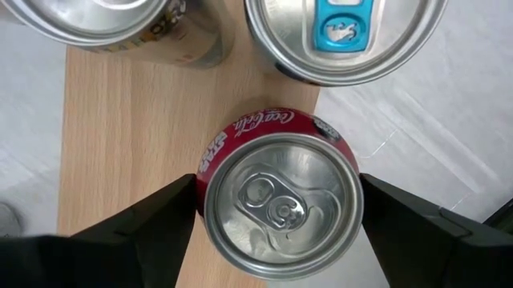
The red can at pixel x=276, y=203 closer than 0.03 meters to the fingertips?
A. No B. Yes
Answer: B. Yes
